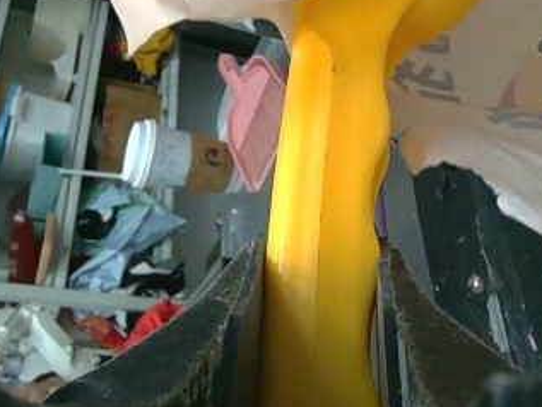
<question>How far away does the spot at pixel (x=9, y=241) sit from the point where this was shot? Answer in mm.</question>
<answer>about 2235 mm</answer>
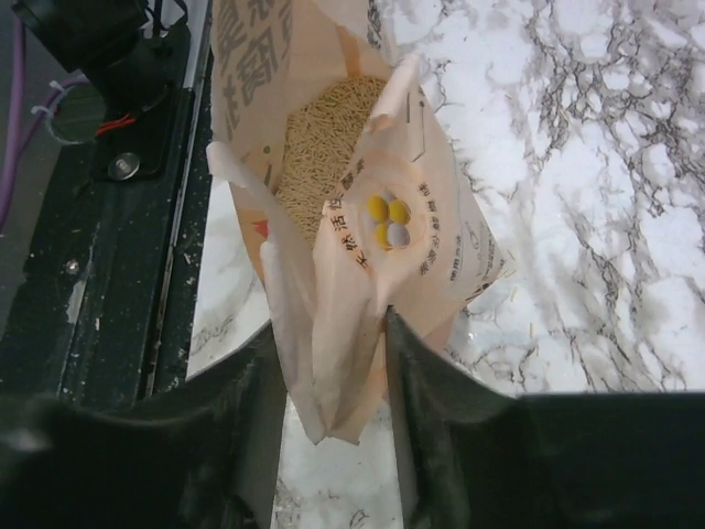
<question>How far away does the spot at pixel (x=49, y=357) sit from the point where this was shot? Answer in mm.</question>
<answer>about 329 mm</answer>
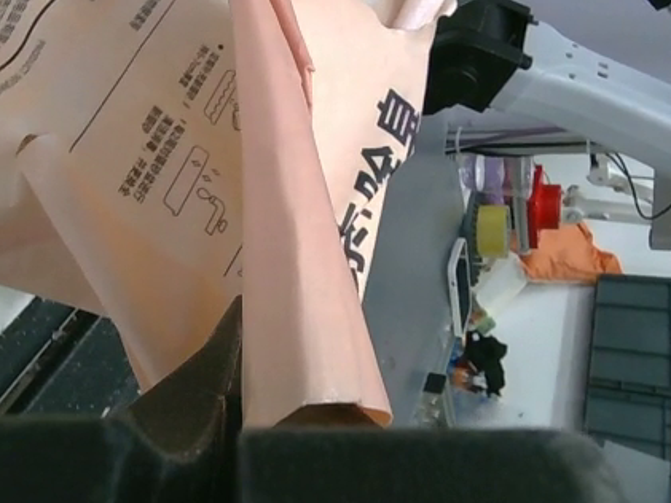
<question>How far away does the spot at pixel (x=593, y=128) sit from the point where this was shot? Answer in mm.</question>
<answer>about 507 mm</answer>
